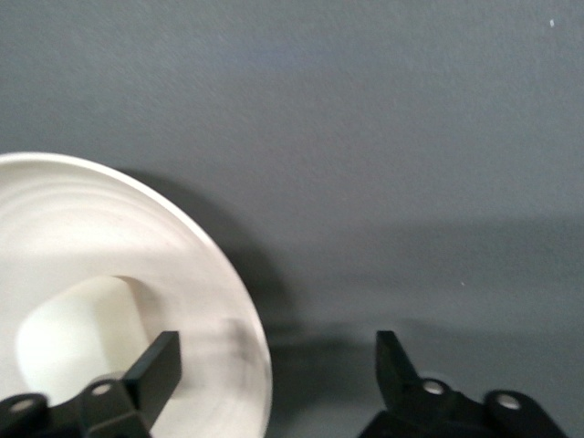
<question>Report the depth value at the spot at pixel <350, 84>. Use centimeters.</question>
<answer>I'd estimate 15.8 centimeters.</answer>
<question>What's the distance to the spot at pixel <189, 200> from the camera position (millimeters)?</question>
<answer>About 177 millimeters.</answer>
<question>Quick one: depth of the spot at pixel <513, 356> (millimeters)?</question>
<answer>175 millimeters.</answer>
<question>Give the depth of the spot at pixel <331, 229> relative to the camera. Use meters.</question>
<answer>I'd say 0.172 meters.</answer>
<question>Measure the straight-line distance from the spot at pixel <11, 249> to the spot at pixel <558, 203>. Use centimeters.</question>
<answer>About 26.9 centimeters.</answer>
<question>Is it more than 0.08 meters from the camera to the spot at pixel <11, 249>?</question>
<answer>Yes.</answer>
